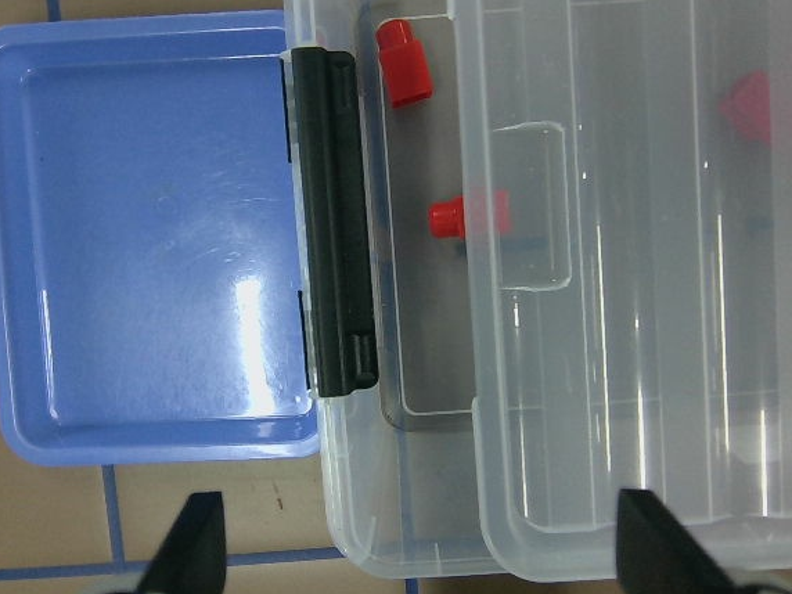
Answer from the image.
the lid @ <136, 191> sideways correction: left 20.1 centimetres
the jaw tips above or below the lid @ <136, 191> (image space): below
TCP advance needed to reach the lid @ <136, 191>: 35.5 centimetres
